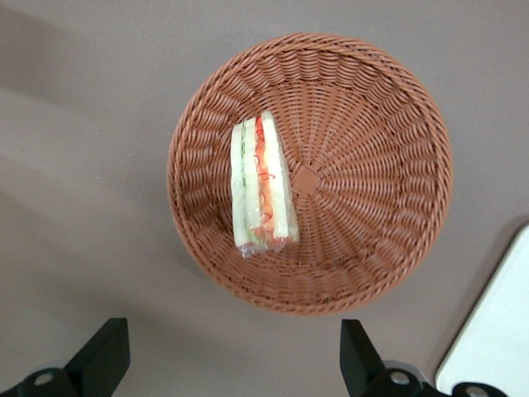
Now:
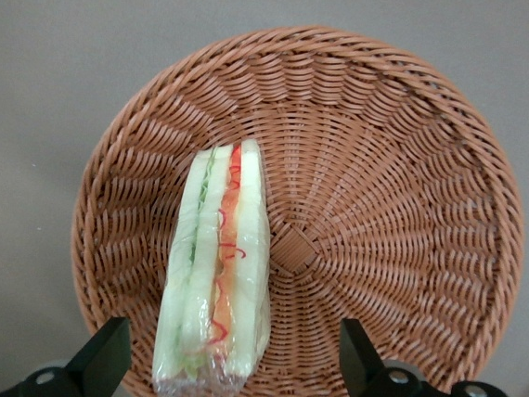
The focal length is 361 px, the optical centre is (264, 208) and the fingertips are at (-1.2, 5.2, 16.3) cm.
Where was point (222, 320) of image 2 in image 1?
[267, 211]
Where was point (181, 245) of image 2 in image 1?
[236, 178]
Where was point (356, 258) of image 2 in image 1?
[348, 177]
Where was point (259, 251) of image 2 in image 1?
[282, 174]
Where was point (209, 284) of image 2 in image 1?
[257, 194]
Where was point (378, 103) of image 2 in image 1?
[343, 72]
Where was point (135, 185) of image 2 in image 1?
[199, 154]
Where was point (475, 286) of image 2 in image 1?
[427, 181]
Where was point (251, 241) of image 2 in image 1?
[277, 169]
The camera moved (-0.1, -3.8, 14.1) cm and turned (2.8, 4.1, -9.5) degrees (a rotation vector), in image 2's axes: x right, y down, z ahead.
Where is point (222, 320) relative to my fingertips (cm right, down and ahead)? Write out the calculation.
Match in image 1: (267, 211)
Lens distortion: small
With the camera's turn undone = (267, 211) rotated by (-2.8, -4.1, 9.5) degrees = (239, 227)
Disparity in y = 227 - 320 = -93 px
Pixels from centre = 227 - 208 = 19 px
Depth = (focal length * move down - pixels from centre * move ahead) / disparity = (361 * (-3.8) - 19 * 14.1) / (-93) = (-1371.8 - 267.9) / (-93) = -1639.7 / (-93) = 17.6 cm
Right of the camera = (x - centre x) * depth / focal length = (222 - 264) * 17.6 / 361 = -2.0 cm
Down from the camera = (y - centre y) * depth / focal length = (320 - 208) * 17.6 / 361 = 5.5 cm
Offset = (right, down, depth) - fingertips = (-2.0, 5.5, 17.6) - (-1.2, 5.2, 16.3) = (-0.8, 0.3, 1.3) cm
Is that point where the fingertips would close? maybe
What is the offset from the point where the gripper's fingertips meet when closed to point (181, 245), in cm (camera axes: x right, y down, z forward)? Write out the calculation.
Match in image 1: (236, 178)
Lens distortion: small
With the camera's turn undone = (236, 178) rotated by (-2.8, -4.1, 9.5) degrees = (214, 189)
Disparity in y = 189 - 245 = -56 px
Pixels from centre = 189 - 208 = -19 px
Depth = (focal length * move down - pixels from centre * move ahead) / disparity = (361 * (-3.8) - (-19) * 14.1) / (-56) = (-1371.8 - (-267.9)) / (-56) = -1103.9 / (-56) = 19.7 cm
Right of the camera = (x - centre x) * depth / focal length = (181 - 264) * 19.7 / 361 = -4.5 cm
Down from the camera = (y - centre y) * depth / focal length = (245 - 208) * 19.7 / 361 = 2.0 cm
Offset = (right, down, depth) - fingertips = (-4.5, 2.0, 19.7) - (-1.2, 5.2, 16.3) = (-3.3, -3.2, 3.4) cm
Is that point where the fingertips would close? no
